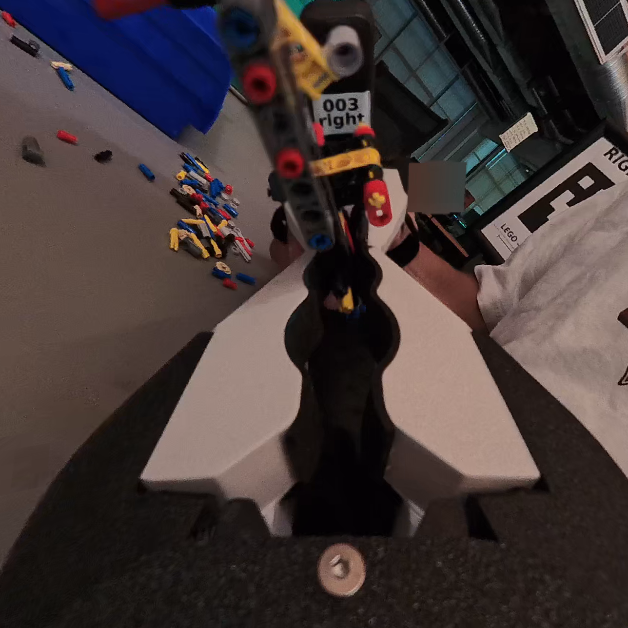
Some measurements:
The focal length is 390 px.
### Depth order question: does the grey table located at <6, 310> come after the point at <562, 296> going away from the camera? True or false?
False.

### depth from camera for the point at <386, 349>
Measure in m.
0.099 m.

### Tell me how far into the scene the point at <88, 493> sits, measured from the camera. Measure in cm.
6.7 cm.

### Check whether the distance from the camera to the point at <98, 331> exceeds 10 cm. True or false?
True.

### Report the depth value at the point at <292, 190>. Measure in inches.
3.6 in.

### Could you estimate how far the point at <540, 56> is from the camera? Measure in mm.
4526 mm.

